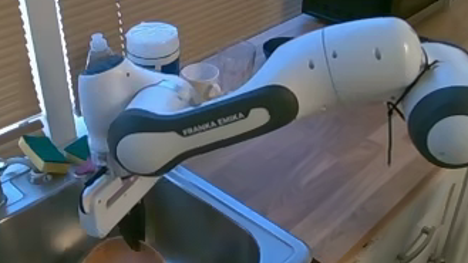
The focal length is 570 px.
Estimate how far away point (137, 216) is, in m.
0.970
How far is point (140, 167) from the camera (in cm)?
75.8
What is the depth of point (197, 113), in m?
0.734
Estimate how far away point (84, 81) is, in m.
0.835
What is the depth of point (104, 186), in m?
0.872
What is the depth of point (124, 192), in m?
0.914
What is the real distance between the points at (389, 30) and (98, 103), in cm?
41.2
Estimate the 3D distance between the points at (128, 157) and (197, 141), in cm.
9.4
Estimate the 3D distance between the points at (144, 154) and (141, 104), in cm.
7.7
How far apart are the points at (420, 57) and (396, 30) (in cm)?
4.9
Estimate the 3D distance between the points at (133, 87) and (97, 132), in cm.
9.1
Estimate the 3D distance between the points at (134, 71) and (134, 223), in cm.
28.4
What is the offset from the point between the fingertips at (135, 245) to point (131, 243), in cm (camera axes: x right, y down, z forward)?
-0.6, -0.6, -1.3
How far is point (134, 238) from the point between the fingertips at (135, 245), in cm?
3.6
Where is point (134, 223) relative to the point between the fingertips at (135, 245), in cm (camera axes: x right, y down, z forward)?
0.2, -4.6, -3.6
